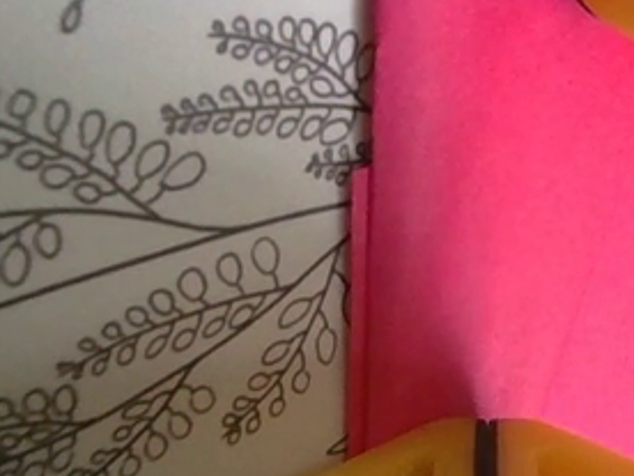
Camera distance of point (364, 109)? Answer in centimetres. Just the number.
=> 7.4
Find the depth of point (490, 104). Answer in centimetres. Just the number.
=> 8.0
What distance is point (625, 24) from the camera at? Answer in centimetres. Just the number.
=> 7.5
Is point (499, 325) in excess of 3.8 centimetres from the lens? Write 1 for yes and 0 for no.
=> 1
